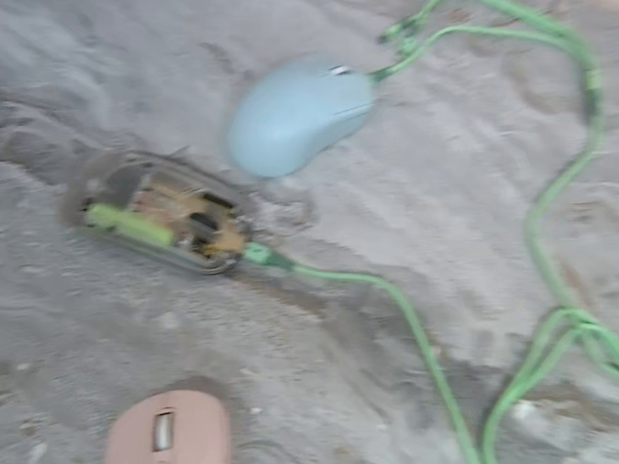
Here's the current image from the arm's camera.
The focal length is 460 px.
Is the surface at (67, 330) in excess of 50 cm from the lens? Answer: No.
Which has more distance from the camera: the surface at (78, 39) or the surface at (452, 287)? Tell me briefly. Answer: I think the surface at (78, 39).
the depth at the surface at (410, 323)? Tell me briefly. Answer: About 27.5 cm from the camera.
